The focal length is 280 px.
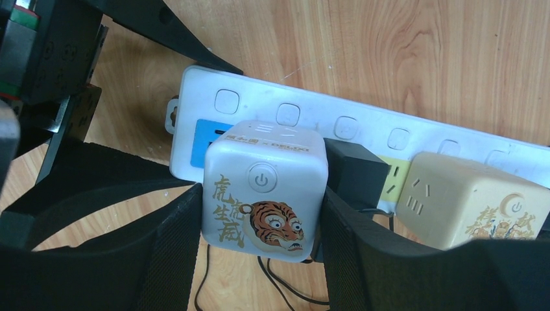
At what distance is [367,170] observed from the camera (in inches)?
6.06

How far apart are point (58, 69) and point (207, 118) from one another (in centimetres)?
8.7

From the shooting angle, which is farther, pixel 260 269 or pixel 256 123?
pixel 260 269

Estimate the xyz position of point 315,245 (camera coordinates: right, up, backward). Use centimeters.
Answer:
(2.3, -4.9, -14.8)

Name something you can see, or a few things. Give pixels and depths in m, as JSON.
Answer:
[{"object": "white cube plug", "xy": [263, 188], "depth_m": 0.127}, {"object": "cream cube", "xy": [467, 201], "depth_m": 0.151}, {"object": "black adapter", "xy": [353, 171], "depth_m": 0.154}]

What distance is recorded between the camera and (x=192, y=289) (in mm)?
264

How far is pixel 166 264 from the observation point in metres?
0.094

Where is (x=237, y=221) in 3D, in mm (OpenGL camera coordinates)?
(-17, -32, -132)

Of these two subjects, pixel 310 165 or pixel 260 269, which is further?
pixel 260 269

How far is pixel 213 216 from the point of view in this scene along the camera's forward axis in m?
0.133

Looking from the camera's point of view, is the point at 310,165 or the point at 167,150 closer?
the point at 310,165

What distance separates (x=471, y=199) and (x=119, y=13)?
0.625 feet

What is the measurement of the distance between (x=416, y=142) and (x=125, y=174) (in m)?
0.197

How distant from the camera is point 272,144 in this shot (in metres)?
0.132

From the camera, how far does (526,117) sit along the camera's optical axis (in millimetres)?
240

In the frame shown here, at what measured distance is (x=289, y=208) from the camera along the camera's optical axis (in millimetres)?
128

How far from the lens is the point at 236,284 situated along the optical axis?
0.267 meters

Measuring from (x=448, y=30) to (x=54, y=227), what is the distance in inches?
10.96
